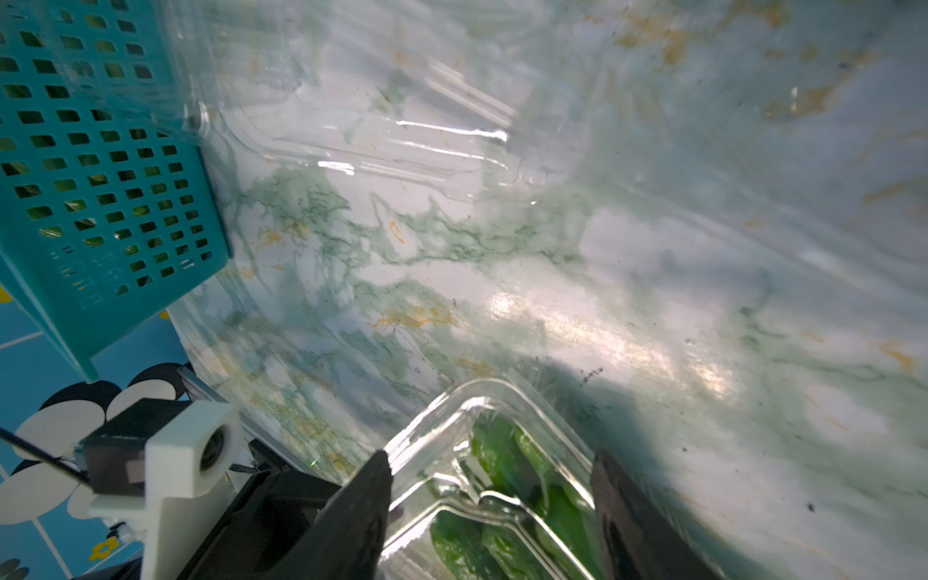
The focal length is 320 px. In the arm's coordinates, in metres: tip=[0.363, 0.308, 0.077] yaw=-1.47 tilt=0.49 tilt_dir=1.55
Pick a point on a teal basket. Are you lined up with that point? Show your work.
Teal basket: pixel (111, 230)
Going straight down, the gripper lands at: (548, 351)
Error right in the image ~ -0.266 m
Error up in the image ~ 0.031 m
Image right, in the arm's axes = (cos(yaw), sin(yaw)) = (cos(-1.47), sin(-1.47)) = (0.101, -0.995)
Image up, in the arm's axes = (-sin(yaw), cos(yaw)) = (0.995, 0.101)
Move = error right * image right + error up * image up = -0.266 * (0.101, -0.995) + 0.031 * (0.995, 0.101) = (0.004, 0.268) m
Target = tip + move = (0.363, 0.308) + (0.004, 0.268) = (0.367, 0.576) m
Distance to move = sqrt(0.004**2 + 0.268**2) = 0.268 m
Lined up (within 0.02 m)? 0.268 >= 0.02, so no
